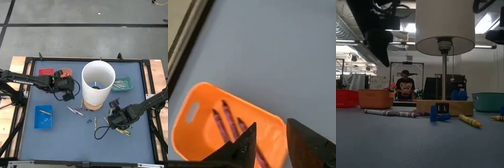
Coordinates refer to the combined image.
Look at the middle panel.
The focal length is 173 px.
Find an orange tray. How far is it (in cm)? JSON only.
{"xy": [194, 125], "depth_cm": 26.8}
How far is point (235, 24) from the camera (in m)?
0.314
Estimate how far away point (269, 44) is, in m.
0.277
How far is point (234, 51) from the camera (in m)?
0.303
